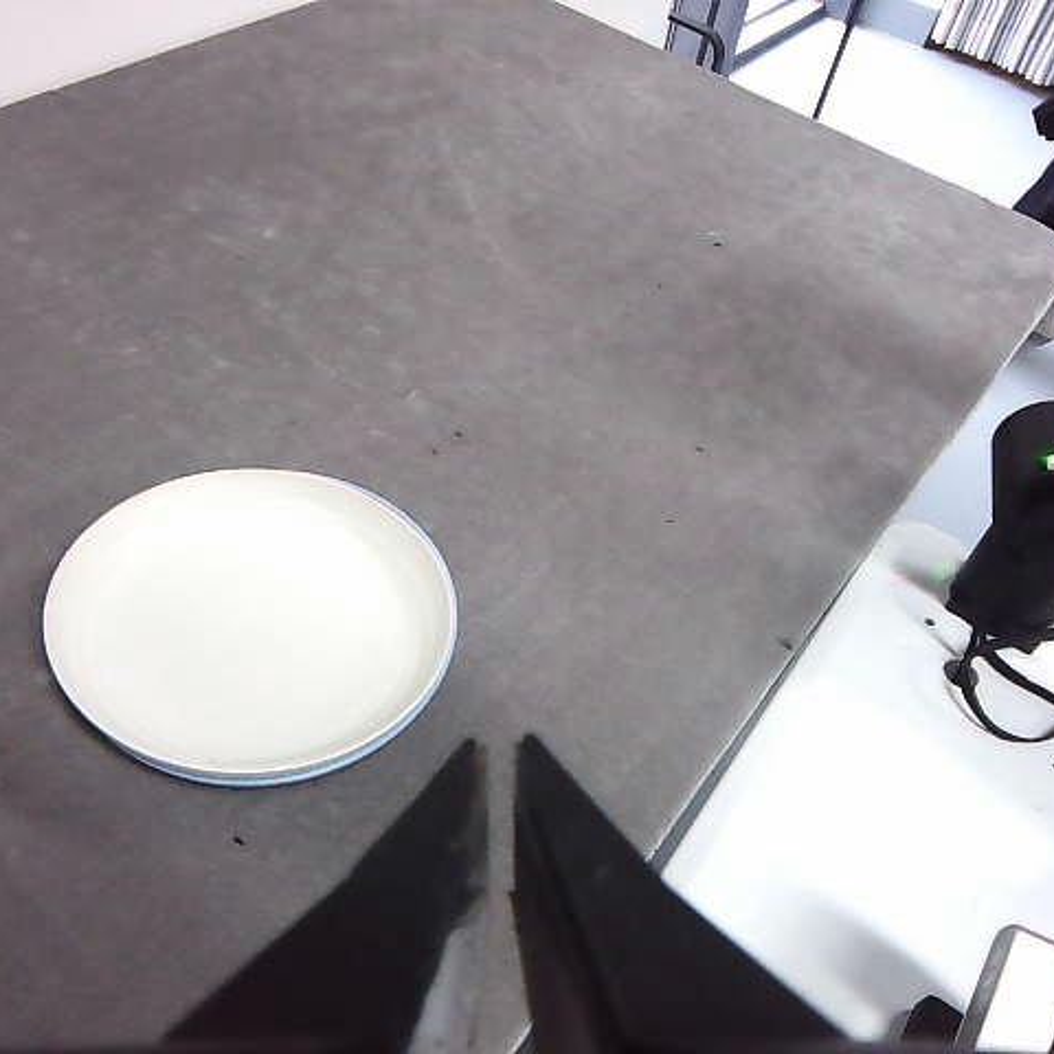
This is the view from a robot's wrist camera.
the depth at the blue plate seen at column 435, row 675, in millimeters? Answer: Roughly 526 mm
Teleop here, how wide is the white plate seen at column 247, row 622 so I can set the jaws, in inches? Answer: Roughly 8.4 in
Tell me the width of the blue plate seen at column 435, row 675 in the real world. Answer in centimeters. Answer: Roughly 21.4 cm
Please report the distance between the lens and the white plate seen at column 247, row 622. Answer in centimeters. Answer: Roughly 54.3 cm
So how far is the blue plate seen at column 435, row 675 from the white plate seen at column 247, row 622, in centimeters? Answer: Roughly 10.8 cm
